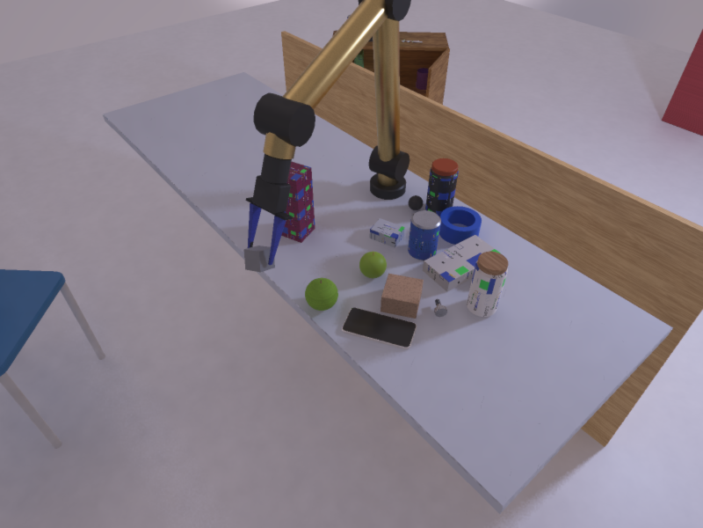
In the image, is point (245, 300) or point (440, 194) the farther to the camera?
point (245, 300)

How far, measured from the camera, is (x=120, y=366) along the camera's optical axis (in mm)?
2027

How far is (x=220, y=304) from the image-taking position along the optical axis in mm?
2276

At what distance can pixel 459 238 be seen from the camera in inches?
52.39

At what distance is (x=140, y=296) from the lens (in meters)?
2.311

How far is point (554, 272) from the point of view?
1269 mm

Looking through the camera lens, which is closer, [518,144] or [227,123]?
[518,144]

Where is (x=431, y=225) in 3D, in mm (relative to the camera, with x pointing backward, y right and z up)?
(-1230, 196, 93)

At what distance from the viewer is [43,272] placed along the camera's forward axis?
69.37 inches

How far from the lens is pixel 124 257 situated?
2503mm

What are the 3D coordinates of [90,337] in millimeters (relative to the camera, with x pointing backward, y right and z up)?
(-1955, -1012, -284)

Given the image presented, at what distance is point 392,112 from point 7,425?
175.6 centimetres

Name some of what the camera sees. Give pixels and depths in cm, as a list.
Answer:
- block (257, 259): 108.8 cm
- can (423, 235): 124.0 cm
- box (456, 262): 124.5 cm

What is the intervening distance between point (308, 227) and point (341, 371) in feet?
2.761

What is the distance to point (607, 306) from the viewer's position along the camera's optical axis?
3.887 ft

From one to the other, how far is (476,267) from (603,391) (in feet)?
1.153

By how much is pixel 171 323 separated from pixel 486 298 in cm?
153.6
